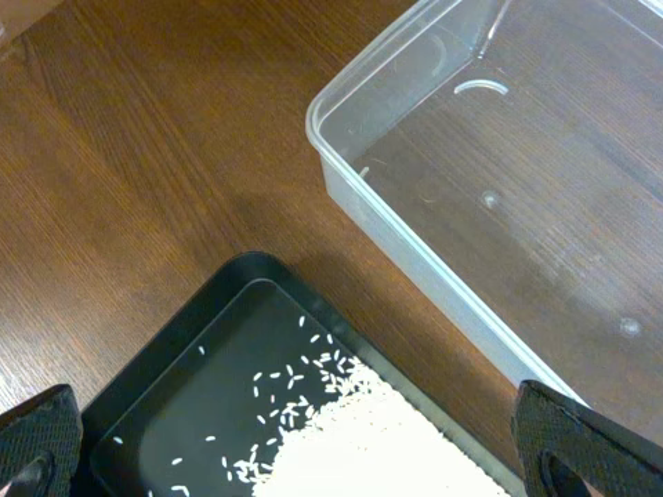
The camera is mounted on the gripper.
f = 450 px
Depth reading at pixel (528,457)? [cm]
Approximately 9.3cm

What's the range from the camera to pixel (256,275)? [cm]
Approximately 29.7cm

what depth is pixel (479,227) at
[cm]
Approximately 31.5cm

Is the gap between the camera and pixel (590,388) smaller than 20cm?
Nope

How far is pixel (434,182) from me, looking through this camera? [cm]
Approximately 32.2cm

Could you work out the distance between pixel (256,275) and pixel (590,388)? [cm]
Approximately 22.4cm

